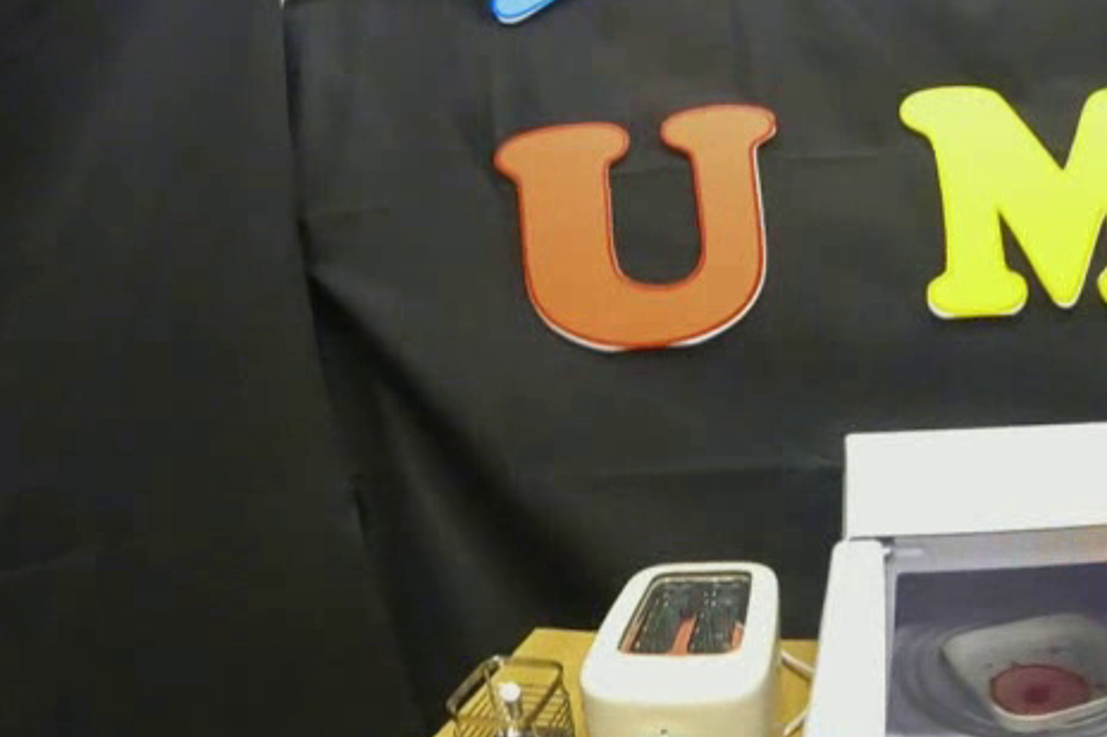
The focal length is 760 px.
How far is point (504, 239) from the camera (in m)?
0.810
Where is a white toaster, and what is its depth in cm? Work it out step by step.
Pixel: (678, 678)
Edge pixels: (580, 706), (774, 702)
Apparent span = sqrt((774 - 580)^2 + (706 - 702)^2) = 194 px
Actual span: about 11.7 cm
Distance from the camera = focal length * actual span / apparent span = 760 * 11.7 / 194 = 45.8 cm
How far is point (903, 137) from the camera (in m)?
0.716
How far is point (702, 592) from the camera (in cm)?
55.0
